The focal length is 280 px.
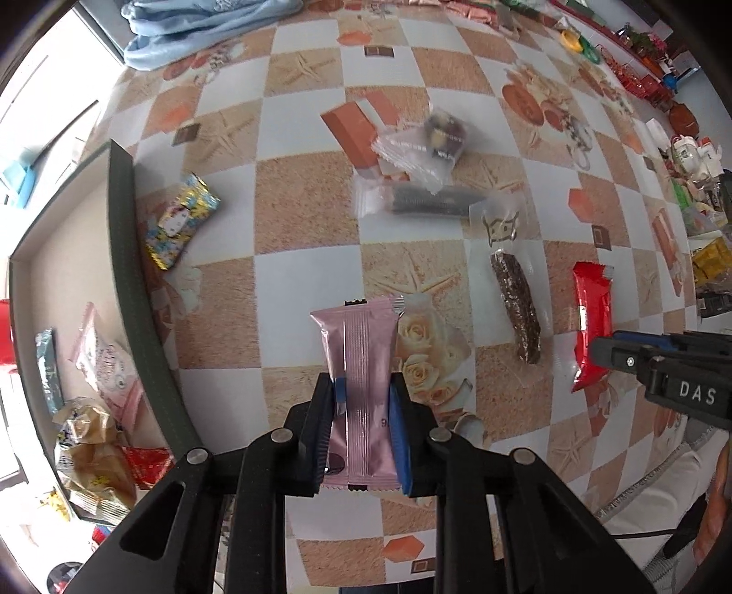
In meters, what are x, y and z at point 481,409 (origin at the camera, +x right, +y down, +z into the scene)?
(0.078, 0.063, 0.161)

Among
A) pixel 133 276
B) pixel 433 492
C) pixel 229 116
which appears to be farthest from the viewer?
pixel 229 116

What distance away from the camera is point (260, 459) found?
0.209ft

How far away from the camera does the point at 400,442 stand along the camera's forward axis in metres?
0.08

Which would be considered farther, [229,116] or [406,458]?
[229,116]

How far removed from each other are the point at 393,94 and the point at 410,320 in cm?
17.2

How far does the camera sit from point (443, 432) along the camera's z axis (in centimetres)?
7.6

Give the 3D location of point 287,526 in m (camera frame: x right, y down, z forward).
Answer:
(-0.052, 0.153, 0.154)

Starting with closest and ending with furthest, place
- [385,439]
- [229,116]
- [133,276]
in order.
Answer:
[385,439] < [133,276] < [229,116]

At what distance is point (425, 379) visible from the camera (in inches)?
6.34

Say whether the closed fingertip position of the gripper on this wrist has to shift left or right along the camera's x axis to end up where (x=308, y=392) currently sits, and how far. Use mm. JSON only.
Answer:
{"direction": "left", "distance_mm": 30}

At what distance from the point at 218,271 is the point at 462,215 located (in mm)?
157

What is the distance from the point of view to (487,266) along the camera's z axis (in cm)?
16.4

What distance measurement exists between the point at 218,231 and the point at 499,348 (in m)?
0.20

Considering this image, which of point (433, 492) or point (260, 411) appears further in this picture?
point (260, 411)

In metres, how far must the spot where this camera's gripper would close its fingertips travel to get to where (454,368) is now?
0.07

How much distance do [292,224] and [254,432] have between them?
0.13 metres

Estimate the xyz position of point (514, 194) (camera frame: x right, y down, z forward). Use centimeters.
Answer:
(10.9, -8.3, 16.6)

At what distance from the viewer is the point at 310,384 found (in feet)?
0.52

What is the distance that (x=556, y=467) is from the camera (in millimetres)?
161

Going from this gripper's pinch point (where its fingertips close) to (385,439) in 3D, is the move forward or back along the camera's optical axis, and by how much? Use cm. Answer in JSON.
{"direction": "back", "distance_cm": 2.8}

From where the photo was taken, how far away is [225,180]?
16.2 cm

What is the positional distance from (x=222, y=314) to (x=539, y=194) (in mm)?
237

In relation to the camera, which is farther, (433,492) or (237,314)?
(237,314)

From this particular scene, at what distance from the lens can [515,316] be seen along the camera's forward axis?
15.6 cm

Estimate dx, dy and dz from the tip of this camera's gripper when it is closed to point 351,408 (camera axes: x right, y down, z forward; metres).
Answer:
(-0.003, 0.003, -0.026)

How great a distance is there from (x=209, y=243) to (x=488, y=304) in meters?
0.18
